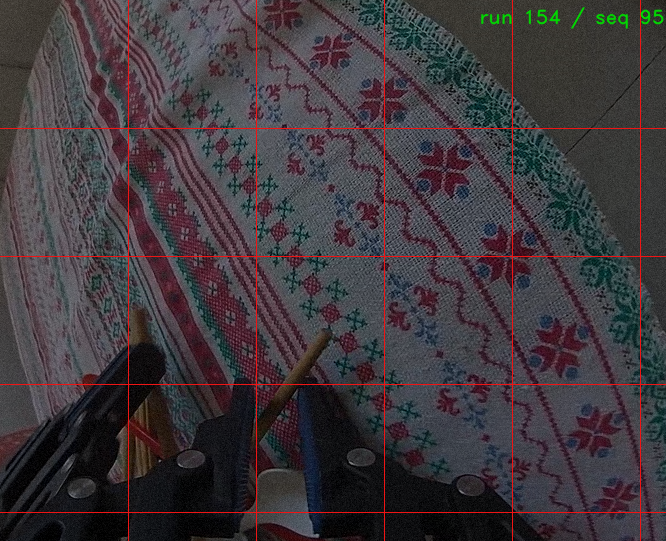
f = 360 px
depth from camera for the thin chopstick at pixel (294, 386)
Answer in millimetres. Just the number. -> 115
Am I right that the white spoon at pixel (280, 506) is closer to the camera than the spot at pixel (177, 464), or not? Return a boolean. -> false
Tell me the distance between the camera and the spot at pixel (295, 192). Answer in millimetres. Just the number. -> 119
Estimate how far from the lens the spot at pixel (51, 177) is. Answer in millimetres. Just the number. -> 259
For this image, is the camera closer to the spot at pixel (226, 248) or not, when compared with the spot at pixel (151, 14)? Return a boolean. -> true
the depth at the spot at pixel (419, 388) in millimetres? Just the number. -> 102
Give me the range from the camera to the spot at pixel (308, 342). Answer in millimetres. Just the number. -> 121
